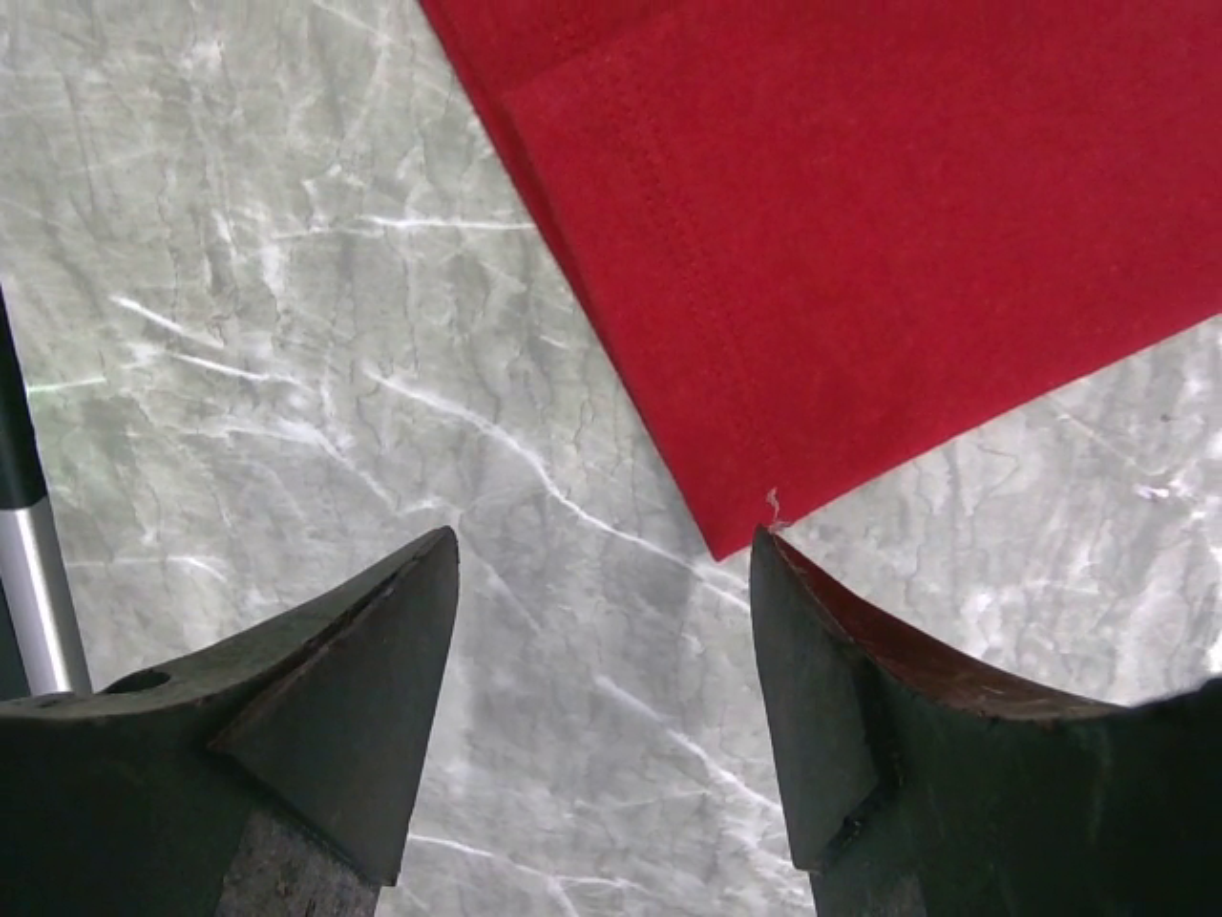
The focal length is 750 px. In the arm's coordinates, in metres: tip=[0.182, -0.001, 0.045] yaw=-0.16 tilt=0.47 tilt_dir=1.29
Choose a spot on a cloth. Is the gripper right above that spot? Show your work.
Cloth: at (842, 228)
Where the gripper would land: (596, 467)
Error right in the image ≈ 0.054 m
Error up in the image ≈ 0.056 m
Image right, in the arm's axes = (cos(yaw), sin(yaw)) = (cos(-0.16), sin(-0.16)) = (0.987, -0.159)
Image up, in the arm's axes = (-sin(yaw), cos(yaw)) = (0.159, 0.987)
Move = error right · image right + error up · image up = 0.054 · (0.987, -0.159) + 0.056 · (0.159, 0.987) = (0.062, 0.047) m
New position = tip + move = (0.182, -0.001) + (0.062, 0.047) = (0.244, 0.046) m
Length of the move = √(0.062² + 0.047²) = 0.078 m
Lined up (within 0.02 m)? 0.078 ≥ 0.02, so no
